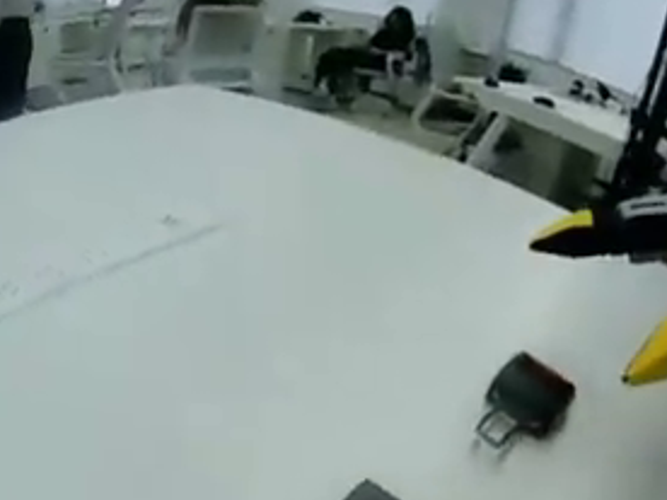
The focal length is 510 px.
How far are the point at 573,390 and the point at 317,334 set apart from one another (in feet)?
0.57

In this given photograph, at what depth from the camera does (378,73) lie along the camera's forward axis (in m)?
3.84

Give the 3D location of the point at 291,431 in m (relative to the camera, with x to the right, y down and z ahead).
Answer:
(-0.022, 0.096, 0.259)

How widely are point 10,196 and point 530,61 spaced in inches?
171.63

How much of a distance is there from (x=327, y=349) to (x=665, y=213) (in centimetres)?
24.0

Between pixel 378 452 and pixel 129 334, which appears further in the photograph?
pixel 129 334

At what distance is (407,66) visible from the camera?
3.62m

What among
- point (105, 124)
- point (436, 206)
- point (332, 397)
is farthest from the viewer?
point (105, 124)

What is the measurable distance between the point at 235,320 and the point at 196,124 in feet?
1.65

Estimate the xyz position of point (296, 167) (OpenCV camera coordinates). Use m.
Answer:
(-0.045, -0.102, 0.626)

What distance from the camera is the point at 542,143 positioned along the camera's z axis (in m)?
2.52

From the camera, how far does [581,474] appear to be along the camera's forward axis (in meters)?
0.26

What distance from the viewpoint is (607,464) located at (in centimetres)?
26.9

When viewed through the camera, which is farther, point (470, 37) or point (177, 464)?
point (470, 37)

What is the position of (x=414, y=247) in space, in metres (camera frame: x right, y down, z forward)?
(0.076, -0.003, 0.478)

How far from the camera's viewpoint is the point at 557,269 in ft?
1.64

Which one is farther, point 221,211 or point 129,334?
point 221,211

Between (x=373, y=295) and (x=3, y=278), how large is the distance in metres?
0.29

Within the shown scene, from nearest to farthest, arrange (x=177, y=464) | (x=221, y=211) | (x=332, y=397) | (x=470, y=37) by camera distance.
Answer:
(x=177, y=464), (x=332, y=397), (x=221, y=211), (x=470, y=37)

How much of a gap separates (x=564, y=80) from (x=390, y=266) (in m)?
4.09

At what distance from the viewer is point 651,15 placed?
327.3cm

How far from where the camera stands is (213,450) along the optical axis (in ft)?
0.79

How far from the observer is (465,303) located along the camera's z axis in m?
0.41
